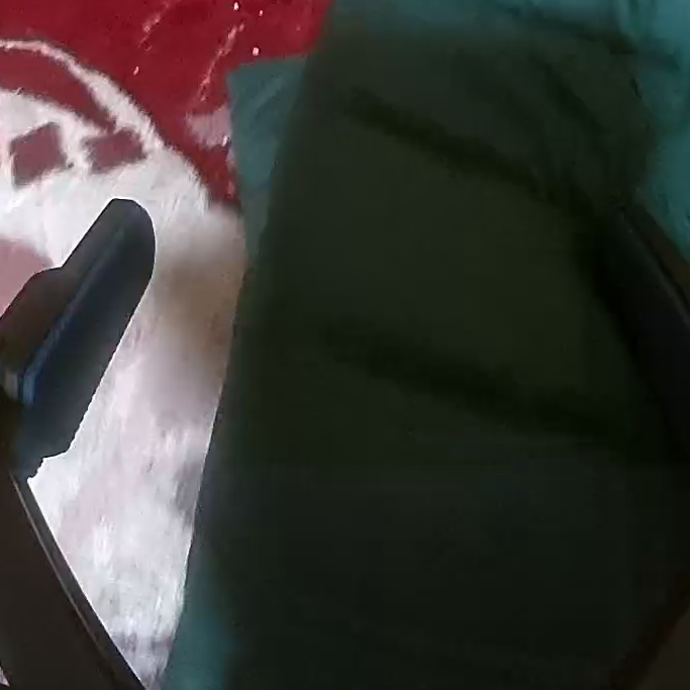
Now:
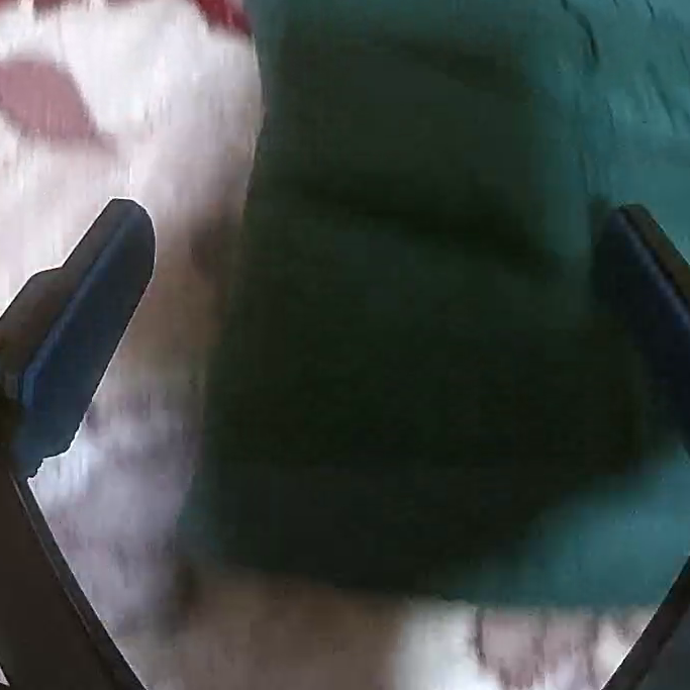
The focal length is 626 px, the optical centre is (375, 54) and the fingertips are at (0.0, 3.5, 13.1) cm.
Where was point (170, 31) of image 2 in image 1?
[163, 201]
